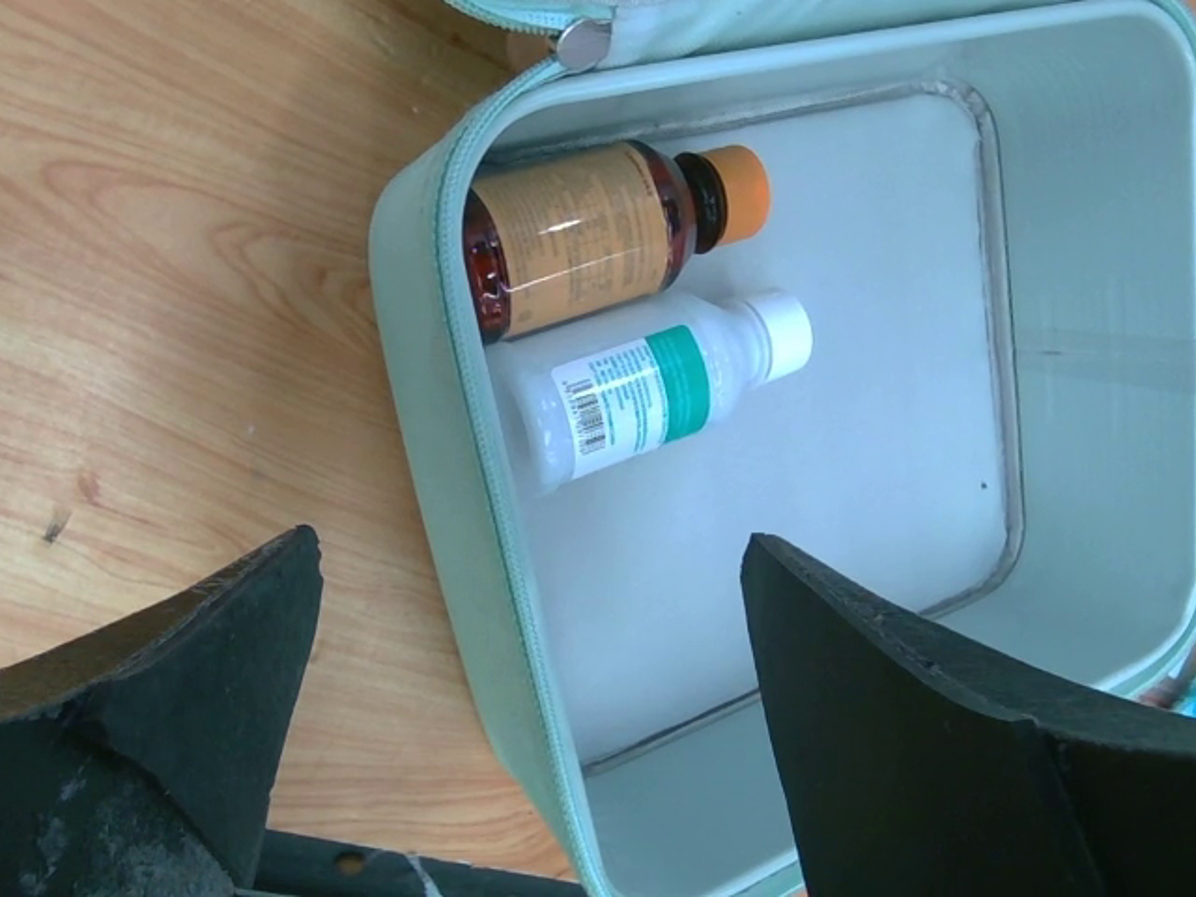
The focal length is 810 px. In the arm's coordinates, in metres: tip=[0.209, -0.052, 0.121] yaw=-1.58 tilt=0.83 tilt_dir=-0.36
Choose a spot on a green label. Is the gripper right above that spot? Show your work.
Green label: at (673, 346)
Spot straight below the gripper: (463, 506)
Error right in the image ≈ 0.066 m
Error up in the image ≈ 0.039 m
Image right, in the arm's axes = (cos(yaw), sin(yaw)) = (cos(-1.58), sin(-1.58)) = (-0.009, -1.000)
Image up, in the arm's axes = (-sin(yaw), cos(yaw)) = (1.000, -0.009)
Move = error right * image right + error up * image up = 0.066 * (-0.009, -1.000) + 0.039 * (1.000, -0.009) = (0.038, -0.066) m
Target = tip + move = (0.209, -0.052) + (0.038, -0.066) = (0.247, -0.118) m
Length of the move = sqrt(0.038^2 + (-0.066)^2) = 0.076 m
Lined up (within 0.02 m)? 0.076 >= 0.02, so no
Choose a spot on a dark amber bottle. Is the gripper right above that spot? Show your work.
Dark amber bottle: at (585, 223)
Spot straight below the gripper: (463, 506)
Error right in the image ≈ 0.037 m
Error up in the image ≈ 0.070 m
Image right, in the arm's axes = (cos(yaw), sin(yaw)) = (cos(-1.58), sin(-1.58)) = (-0.009, -1.000)
Image up, in the arm's axes = (-sin(yaw), cos(yaw)) = (1.000, -0.009)
Move = error right * image right + error up * image up = 0.037 * (-0.009, -1.000) + 0.070 * (1.000, -0.009) = (0.070, -0.038) m
Target = tip + move = (0.209, -0.052) + (0.070, -0.038) = (0.279, -0.090) m
Length of the move = sqrt(0.070^2 + (-0.038)^2) = 0.080 m
Lined up (within 0.02 m)? 0.080 >= 0.02, so no
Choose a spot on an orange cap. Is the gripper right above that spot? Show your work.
Orange cap: at (735, 159)
Spot straight below the gripper: (463, 506)
Error right in the image ≈ 0.090 m
Error up in the image ≈ 0.094 m
Image right, in the arm's axes = (cos(yaw), sin(yaw)) = (cos(-1.58), sin(-1.58)) = (-0.009, -1.000)
Image up, in the arm's axes = (-sin(yaw), cos(yaw)) = (1.000, -0.009)
Move = error right * image right + error up * image up = 0.090 * (-0.009, -1.000) + 0.094 * (1.000, -0.009) = (0.093, -0.091) m
Target = tip + move = (0.209, -0.052) + (0.093, -0.091) = (0.302, -0.143) m
Length of the move = sqrt(0.093^2 + (-0.091)^2) = 0.130 m
Lined up (within 0.02 m)? 0.130 >= 0.02, so no
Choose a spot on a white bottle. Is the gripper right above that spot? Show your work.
White bottle: at (613, 384)
Spot straight below the gripper: (463, 506)
Error right in the image ≈ 0.047 m
Error up in the image ≈ 0.028 m
Image right, in the arm's axes = (cos(yaw), sin(yaw)) = (cos(-1.58), sin(-1.58)) = (-0.009, -1.000)
Image up, in the arm's axes = (-sin(yaw), cos(yaw)) = (1.000, -0.009)
Move = error right * image right + error up * image up = 0.047 * (-0.009, -1.000) + 0.028 * (1.000, -0.009) = (0.028, -0.047) m
Target = tip + move = (0.209, -0.052) + (0.028, -0.047) = (0.237, -0.099) m
Length of the move = sqrt(0.028^2 + (-0.047)^2) = 0.055 m
Lined up (within 0.02 m)? 0.055 >= 0.02, so no
